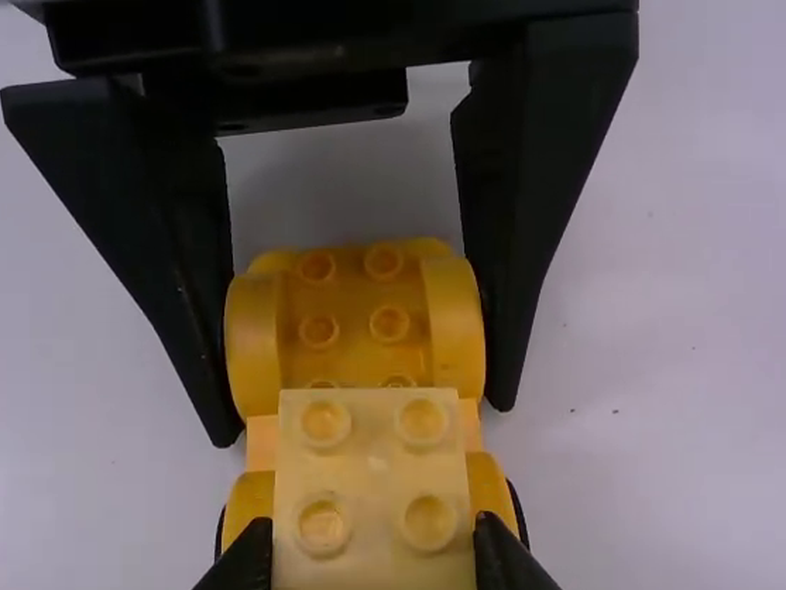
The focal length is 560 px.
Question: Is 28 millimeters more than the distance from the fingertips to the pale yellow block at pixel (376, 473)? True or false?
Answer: true

